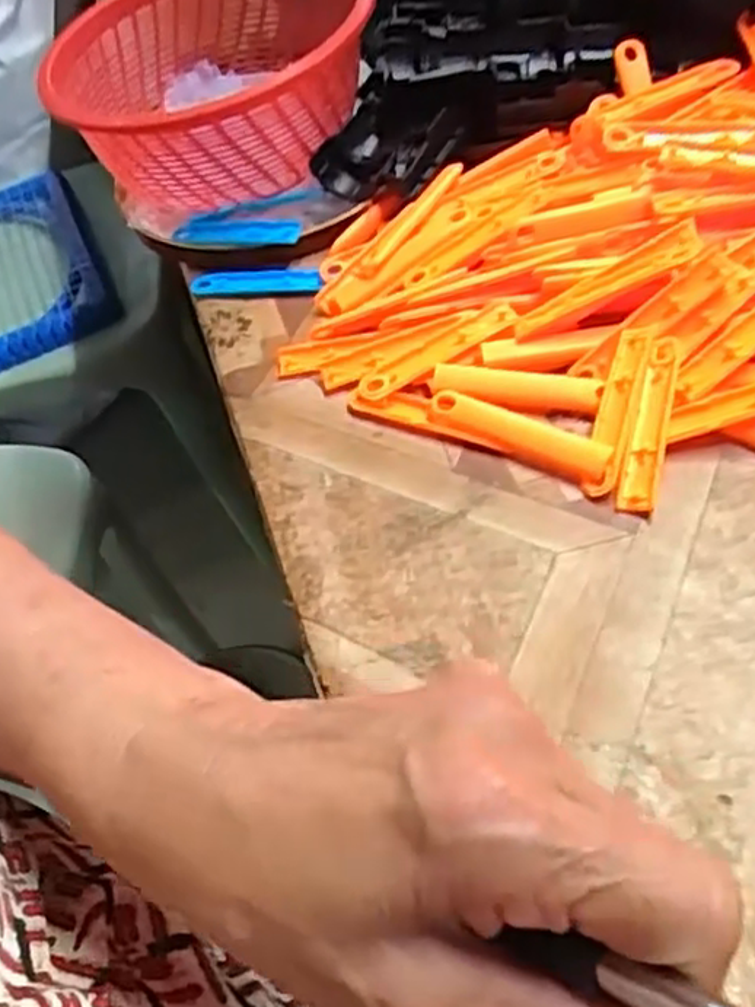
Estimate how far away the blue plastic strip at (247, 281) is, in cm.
46.5
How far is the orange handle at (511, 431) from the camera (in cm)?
36.7
